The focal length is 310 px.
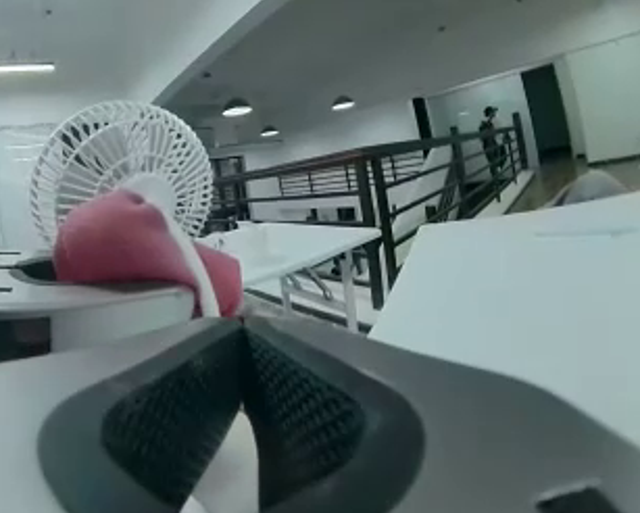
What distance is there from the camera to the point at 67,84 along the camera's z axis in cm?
333.5

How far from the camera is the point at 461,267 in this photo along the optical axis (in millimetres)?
526

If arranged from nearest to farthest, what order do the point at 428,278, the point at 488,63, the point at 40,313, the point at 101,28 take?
the point at 40,313 → the point at 428,278 → the point at 101,28 → the point at 488,63

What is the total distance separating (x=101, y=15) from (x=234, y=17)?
2.862m

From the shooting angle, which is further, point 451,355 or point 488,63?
point 488,63

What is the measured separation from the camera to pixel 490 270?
0.490 meters

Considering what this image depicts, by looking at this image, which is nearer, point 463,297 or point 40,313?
point 40,313

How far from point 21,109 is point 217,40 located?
376.5 centimetres

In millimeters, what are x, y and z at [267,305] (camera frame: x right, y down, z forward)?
(-368, 364, 2342)

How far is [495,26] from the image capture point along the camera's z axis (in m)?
4.610

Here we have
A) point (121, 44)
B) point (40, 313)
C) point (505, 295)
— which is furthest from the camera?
point (121, 44)

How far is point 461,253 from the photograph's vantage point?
58.3cm

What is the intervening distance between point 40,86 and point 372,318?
5391 mm

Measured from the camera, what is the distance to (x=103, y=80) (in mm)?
3717

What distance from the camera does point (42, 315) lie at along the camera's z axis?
0.089 m

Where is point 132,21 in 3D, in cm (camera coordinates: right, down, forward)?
(-253.8, -315.9, 296.0)

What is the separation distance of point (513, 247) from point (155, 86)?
3942 mm

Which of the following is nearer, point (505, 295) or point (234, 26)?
point (505, 295)

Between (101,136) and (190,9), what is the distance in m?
3.065

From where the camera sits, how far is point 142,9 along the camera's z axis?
268.4 cm

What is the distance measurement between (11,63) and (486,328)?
4.675 metres

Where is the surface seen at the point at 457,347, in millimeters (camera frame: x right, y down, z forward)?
(141, 96, 334)

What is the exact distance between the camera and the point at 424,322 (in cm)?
39.3
